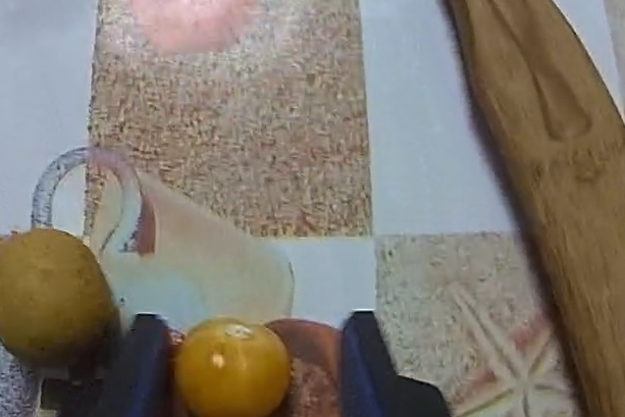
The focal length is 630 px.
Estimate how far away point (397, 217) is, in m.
0.13
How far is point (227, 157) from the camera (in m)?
0.14
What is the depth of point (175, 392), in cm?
12.4
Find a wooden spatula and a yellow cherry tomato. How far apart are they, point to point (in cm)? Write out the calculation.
Wooden spatula: pixel (574, 172), depth: about 12.1 cm
Yellow cherry tomato: pixel (235, 370), depth: about 10.9 cm
Difference in the image plane: about 8.0 cm
Depth difference = 12.1 - 10.9 = 1.2 cm
Straight-line distance = sqrt(difference in the image plane^2 + depth difference^2) = sqrt(8.0^2 + 1.2^2) = 8.1 cm
